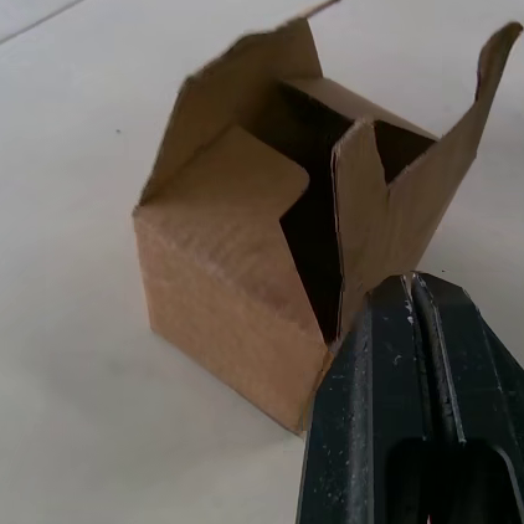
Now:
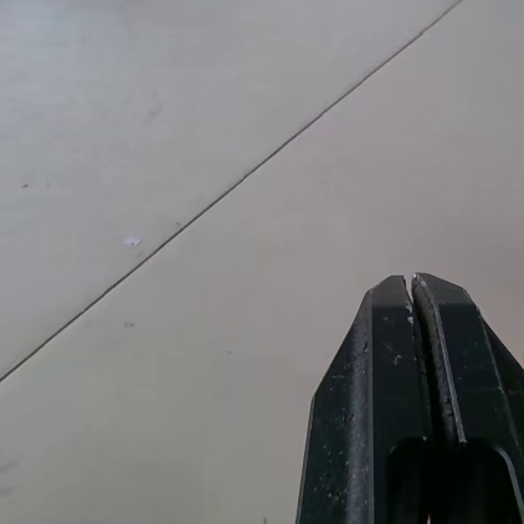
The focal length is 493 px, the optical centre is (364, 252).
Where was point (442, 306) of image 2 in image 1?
on the gripper
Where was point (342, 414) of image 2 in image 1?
on the gripper
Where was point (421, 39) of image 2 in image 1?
out of view
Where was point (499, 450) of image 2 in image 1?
on the gripper
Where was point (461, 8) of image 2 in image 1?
out of view
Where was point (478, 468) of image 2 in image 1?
on the gripper
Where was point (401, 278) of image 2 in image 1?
on the gripper
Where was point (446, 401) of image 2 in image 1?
on the gripper
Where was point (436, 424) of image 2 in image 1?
on the gripper
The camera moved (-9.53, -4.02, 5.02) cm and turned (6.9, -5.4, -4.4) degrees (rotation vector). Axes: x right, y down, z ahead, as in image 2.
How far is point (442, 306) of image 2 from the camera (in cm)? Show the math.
Match in image 1: it moves with the camera, so can't triangulate
Depth by eye ≈ 7.5 cm
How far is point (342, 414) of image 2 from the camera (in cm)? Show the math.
Match in image 1: it moves with the camera, so can't triangulate
Depth by eye ≈ 6.3 cm
